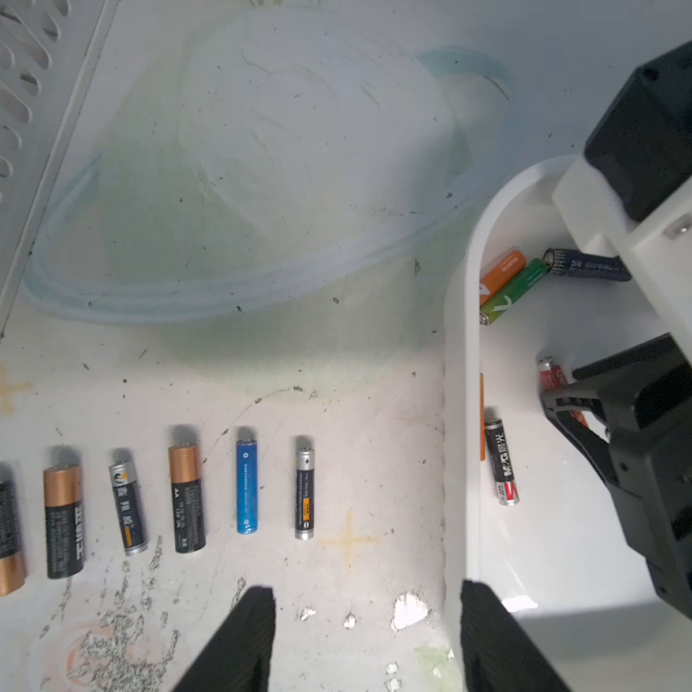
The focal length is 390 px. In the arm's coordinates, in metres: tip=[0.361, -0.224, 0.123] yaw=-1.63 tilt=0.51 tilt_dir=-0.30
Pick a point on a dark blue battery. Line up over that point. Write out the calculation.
Dark blue battery: at (246, 445)
Going straight down, the gripper lands at: (343, 468)
Offset right in the picture ≈ -0.048 m
Offset up in the picture ≈ 0.014 m
Picture right, in the arm's axes = (cos(yaw), sin(yaw)) = (cos(-1.63), sin(-1.63)) = (-0.059, -0.998)
Picture up, in the arm's axes = (-sin(yaw), cos(yaw)) = (0.998, -0.059)
Move = offset right × picture right + offset up × picture up = -0.048 × (-0.059, -0.998) + 0.014 × (0.998, -0.059) = (0.017, 0.047) m
New position = tip + move = (0.361, -0.224) + (0.017, 0.047) = (0.378, -0.177) m
Length of the move = √(0.017² + 0.047²) = 0.050 m
Lined up before moving (within 0.02 m)? 0.050 ≥ 0.02, so no
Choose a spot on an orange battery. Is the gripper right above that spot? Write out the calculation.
Orange battery: at (511, 265)
Going straight down, the gripper lands at: (343, 468)
Offset right in the picture ≈ 0.089 m
Offset up in the picture ≈ 0.099 m
Picture right, in the arm's axes = (cos(yaw), sin(yaw)) = (cos(-1.63), sin(-1.63)) = (-0.059, -0.998)
Picture up, in the arm's axes = (-sin(yaw), cos(yaw)) = (0.998, -0.059)
Move = offset right × picture right + offset up × picture up = 0.089 × (-0.059, -0.998) + 0.099 × (0.998, -0.059) = (0.094, -0.095) m
New position = tip + move = (0.361, -0.224) + (0.094, -0.095) = (0.455, -0.319) m
Length of the move = √(0.094² + (-0.095)²) = 0.134 m
Lined up (within 0.02 m)? 0.134 ≥ 0.02, so no
